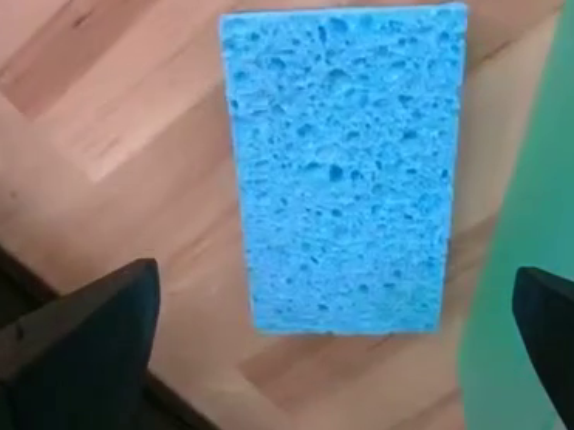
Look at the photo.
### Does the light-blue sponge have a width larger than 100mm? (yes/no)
No.

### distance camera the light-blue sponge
Roughly 141mm.

